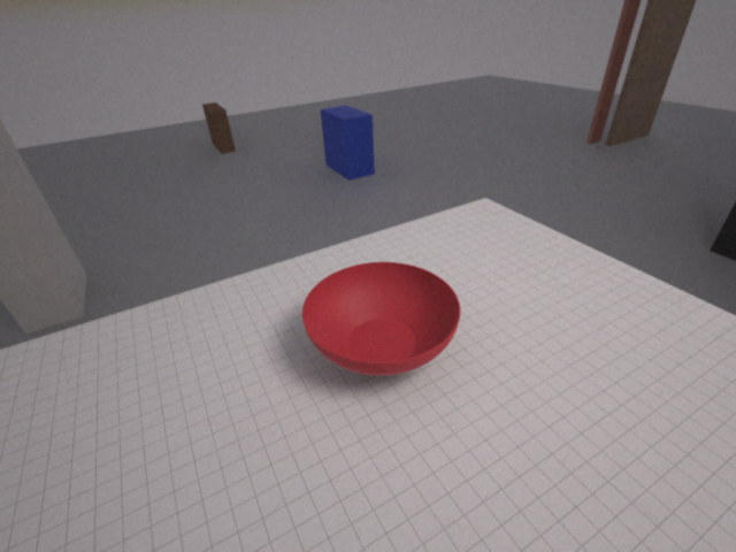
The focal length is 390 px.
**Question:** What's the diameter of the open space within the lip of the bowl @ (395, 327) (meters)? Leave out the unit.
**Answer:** 0.119

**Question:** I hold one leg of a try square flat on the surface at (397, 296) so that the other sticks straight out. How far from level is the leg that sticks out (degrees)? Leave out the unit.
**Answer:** 48

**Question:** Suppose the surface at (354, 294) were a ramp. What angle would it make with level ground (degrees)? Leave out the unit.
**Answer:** 47

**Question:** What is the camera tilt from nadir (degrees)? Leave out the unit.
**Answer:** 55

